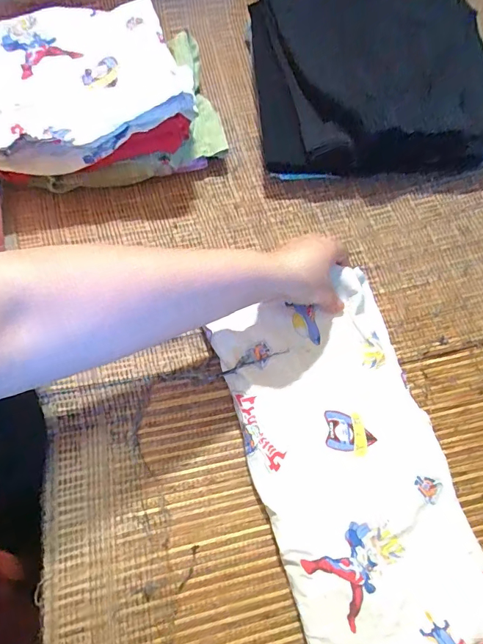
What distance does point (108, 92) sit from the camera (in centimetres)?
42.9

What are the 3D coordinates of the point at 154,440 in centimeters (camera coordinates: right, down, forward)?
(-8.2, 11.2, 38.5)

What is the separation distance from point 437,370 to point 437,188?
229 millimetres

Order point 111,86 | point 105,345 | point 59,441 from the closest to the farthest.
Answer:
point 105,345
point 59,441
point 111,86

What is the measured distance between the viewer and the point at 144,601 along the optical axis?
323mm

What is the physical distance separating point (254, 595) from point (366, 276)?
1.101 ft

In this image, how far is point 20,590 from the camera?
1.983ft

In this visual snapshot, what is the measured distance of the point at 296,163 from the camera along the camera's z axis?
1.629 ft

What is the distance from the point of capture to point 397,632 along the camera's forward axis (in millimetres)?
328

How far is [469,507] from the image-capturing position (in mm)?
383

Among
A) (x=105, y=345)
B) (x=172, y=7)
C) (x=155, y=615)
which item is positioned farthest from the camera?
(x=172, y=7)

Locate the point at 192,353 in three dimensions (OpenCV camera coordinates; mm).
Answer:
(-49, 32, 423)

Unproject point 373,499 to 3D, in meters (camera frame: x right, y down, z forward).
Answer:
(0.119, 0.161, 0.373)

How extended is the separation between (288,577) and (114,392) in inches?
8.91

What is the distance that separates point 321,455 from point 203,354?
0.151 metres

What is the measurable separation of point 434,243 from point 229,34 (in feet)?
1.313

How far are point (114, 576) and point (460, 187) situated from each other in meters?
0.557

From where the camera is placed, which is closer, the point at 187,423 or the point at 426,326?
the point at 187,423

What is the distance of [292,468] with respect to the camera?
378 millimetres

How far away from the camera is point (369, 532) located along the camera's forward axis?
0.356 metres

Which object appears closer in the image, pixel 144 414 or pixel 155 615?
pixel 155 615

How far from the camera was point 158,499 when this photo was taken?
362mm

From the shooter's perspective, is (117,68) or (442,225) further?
(442,225)
